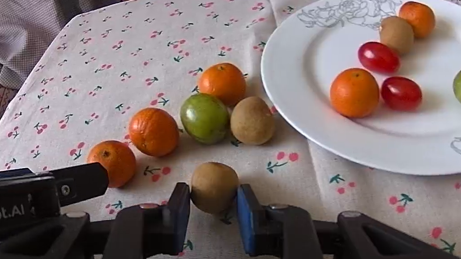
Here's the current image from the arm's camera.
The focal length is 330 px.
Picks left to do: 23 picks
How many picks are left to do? 23 picks
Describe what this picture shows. A black gripper is around a small brown fruit on a cherry-patterned tablecloth, with orange, green and brown fruits nearby and a white plate holding more fruit.
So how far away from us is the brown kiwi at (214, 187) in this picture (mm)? 143 millimetres.
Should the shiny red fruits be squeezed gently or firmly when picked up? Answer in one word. Gently
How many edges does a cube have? A cube has twelve edges.
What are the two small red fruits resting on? A white plate
